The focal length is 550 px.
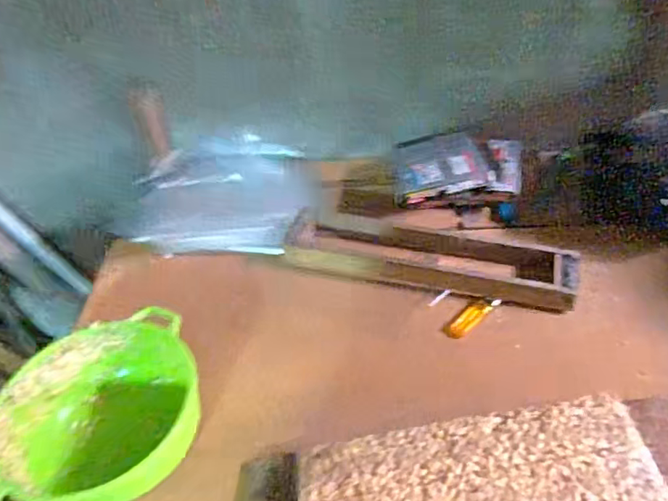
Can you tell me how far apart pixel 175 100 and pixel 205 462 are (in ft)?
2.070

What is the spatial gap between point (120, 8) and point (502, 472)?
89.6 centimetres

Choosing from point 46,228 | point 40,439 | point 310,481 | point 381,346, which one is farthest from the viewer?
point 46,228

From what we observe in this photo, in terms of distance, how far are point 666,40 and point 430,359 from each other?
0.581 meters

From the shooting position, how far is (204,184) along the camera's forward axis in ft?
3.378

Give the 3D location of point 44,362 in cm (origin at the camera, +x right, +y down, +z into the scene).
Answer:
(-32.9, 13.1, 69.0)

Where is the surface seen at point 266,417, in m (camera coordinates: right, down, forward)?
(-0.083, 0.213, 0.715)

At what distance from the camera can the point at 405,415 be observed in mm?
709

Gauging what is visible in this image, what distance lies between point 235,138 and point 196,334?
41.3 cm

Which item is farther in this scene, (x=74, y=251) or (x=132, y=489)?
(x=74, y=251)

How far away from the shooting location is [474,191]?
2.848ft

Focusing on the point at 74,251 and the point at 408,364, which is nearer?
the point at 408,364

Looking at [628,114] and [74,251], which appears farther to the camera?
[74,251]

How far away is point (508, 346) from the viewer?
71.2cm

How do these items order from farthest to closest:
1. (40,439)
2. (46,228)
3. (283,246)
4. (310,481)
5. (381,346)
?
(46,228) > (283,246) > (381,346) > (40,439) > (310,481)

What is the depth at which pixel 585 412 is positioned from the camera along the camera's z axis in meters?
0.579

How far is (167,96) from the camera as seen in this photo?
3.332ft

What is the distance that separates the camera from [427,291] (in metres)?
0.787

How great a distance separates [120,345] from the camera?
713 millimetres

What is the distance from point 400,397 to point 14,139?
898 millimetres

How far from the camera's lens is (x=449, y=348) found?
2.418 feet

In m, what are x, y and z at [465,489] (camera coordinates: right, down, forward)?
(0.136, 0.248, 0.546)

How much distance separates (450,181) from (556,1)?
12.44 inches
